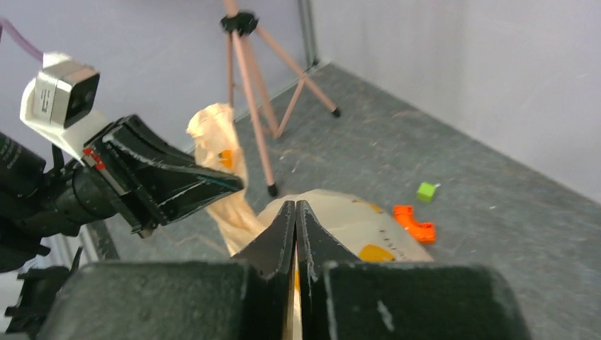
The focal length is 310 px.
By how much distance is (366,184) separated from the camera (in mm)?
609

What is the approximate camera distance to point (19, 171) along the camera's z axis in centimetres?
25.5

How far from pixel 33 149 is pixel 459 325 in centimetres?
78.7

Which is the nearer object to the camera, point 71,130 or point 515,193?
point 71,130

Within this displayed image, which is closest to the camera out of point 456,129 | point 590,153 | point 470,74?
point 590,153

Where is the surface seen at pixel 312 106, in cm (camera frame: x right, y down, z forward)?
(3.3, -16.4, 77.4)

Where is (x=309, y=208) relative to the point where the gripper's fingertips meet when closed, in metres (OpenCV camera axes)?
(0.006, -0.001, -0.020)

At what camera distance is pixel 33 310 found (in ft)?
1.314

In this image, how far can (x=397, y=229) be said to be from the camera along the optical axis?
0.427 m

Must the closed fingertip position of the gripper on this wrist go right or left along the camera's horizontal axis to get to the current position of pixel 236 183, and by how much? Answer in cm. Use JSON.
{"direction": "left", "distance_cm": 5.9}

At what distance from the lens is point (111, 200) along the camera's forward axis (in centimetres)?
26.1

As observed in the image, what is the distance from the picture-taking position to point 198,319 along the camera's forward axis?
0.030 meters

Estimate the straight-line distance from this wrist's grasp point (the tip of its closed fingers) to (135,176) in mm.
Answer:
185

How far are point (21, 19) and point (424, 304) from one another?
0.695m

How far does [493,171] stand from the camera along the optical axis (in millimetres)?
582

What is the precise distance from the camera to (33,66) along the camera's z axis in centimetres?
52.9

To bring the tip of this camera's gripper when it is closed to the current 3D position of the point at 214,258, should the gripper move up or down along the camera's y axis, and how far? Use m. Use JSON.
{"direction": "down", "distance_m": 0.144}

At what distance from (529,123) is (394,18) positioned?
12.81 inches

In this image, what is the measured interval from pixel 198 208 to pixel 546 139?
0.582m

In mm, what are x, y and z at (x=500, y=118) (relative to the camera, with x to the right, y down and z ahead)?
(378, -99, 572)

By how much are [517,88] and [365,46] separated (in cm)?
34.5

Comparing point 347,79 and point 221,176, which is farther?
point 347,79

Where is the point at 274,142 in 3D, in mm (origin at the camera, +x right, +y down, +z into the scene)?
(-57, -69, 718)

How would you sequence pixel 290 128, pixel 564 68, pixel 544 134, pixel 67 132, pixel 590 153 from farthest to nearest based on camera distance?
pixel 290 128, pixel 544 134, pixel 590 153, pixel 564 68, pixel 67 132

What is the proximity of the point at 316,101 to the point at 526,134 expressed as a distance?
45.2 centimetres

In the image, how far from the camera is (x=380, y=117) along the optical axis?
0.715m

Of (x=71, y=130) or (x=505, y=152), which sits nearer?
(x=71, y=130)
